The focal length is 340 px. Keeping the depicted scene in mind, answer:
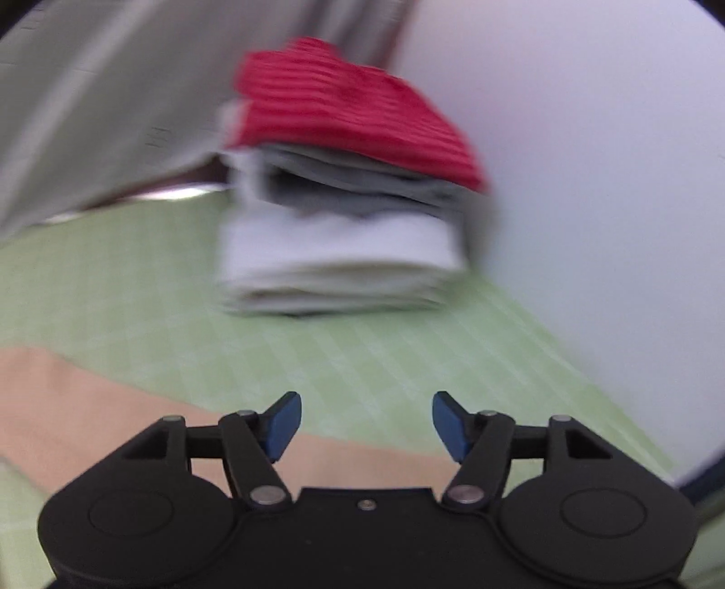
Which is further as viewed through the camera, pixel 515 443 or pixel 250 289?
pixel 250 289

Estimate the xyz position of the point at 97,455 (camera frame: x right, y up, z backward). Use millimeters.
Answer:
(-171, -89, -145)

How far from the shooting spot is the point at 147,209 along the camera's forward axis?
1.127ft

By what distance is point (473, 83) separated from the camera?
345mm

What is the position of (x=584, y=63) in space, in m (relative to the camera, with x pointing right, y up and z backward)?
(0.226, 0.263, -0.224)

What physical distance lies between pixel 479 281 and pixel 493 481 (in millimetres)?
353

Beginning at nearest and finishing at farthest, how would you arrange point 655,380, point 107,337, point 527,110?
point 107,337
point 655,380
point 527,110

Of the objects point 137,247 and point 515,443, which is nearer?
point 515,443

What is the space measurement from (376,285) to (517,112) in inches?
10.56

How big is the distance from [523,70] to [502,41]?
5.3 cm

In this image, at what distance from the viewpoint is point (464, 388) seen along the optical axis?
26.2 cm

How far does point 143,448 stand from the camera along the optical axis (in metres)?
0.067

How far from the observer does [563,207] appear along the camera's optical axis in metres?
0.311

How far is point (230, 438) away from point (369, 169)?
0.250m

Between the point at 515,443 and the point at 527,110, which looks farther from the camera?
the point at 527,110

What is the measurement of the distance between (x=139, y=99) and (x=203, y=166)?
0.147 metres

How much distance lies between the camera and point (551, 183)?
1.033 feet

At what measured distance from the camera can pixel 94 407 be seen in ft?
0.543

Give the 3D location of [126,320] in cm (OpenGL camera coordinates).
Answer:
(-20.0, -0.6, -22.5)

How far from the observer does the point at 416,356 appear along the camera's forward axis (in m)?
0.275

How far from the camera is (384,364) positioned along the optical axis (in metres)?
0.262

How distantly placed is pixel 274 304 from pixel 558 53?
0.401 m

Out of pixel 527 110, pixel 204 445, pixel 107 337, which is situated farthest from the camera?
pixel 527 110
